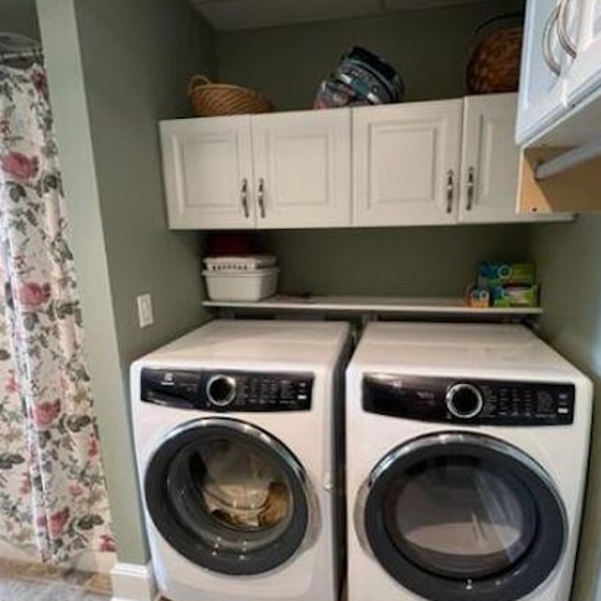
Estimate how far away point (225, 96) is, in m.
1.706
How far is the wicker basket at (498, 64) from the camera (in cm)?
147.2
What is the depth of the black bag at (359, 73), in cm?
160.0
